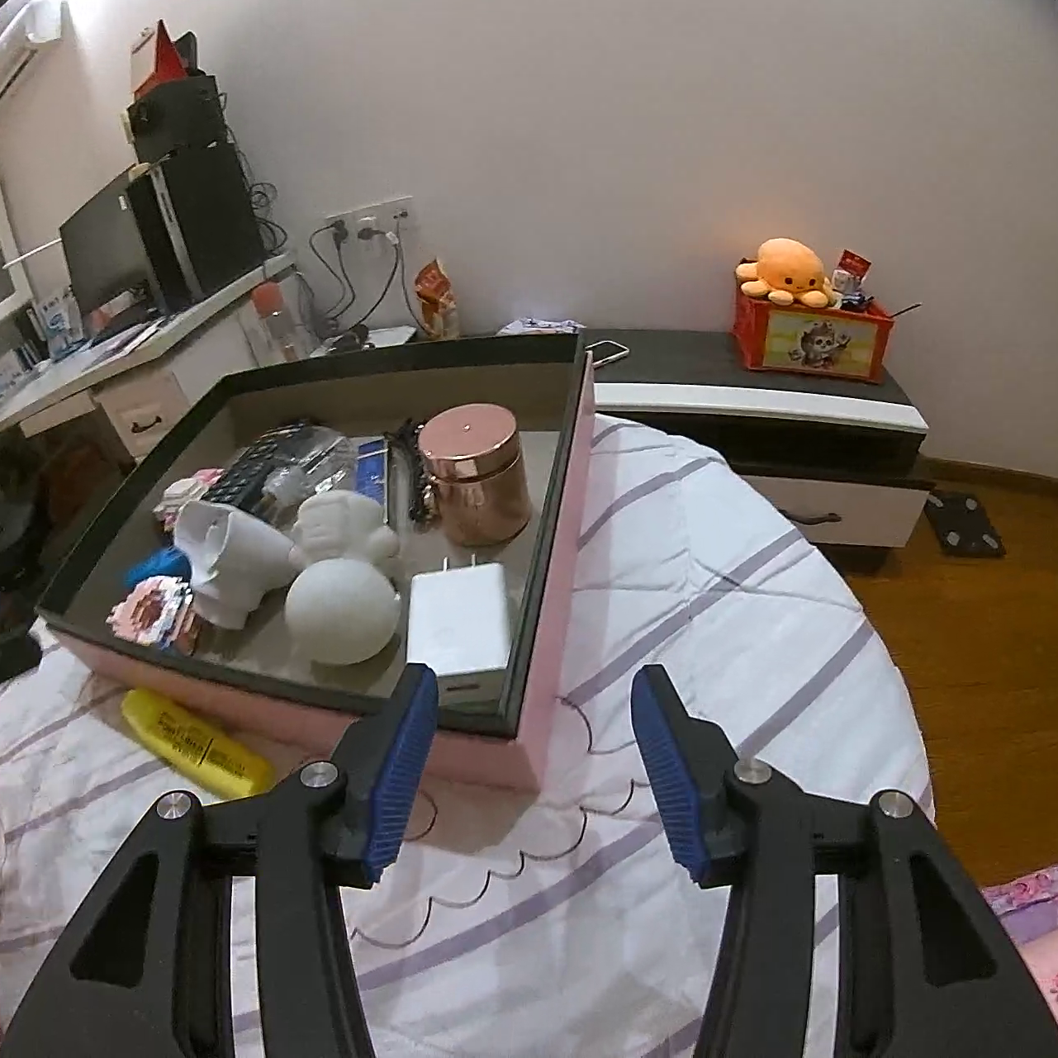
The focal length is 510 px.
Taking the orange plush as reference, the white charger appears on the left side in the photo.
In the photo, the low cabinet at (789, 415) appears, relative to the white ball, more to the right.
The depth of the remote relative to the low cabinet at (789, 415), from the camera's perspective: closer.
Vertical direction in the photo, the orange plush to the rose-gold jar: down.
